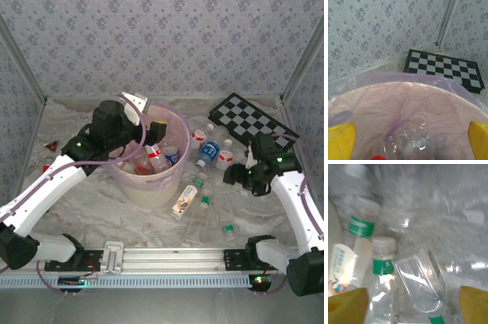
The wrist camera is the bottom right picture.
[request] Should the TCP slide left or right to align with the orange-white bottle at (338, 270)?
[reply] left
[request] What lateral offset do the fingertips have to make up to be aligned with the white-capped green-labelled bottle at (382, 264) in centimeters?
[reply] 4.9 centimetres to the left
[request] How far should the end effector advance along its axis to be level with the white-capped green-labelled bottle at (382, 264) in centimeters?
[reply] 10.9 centimetres
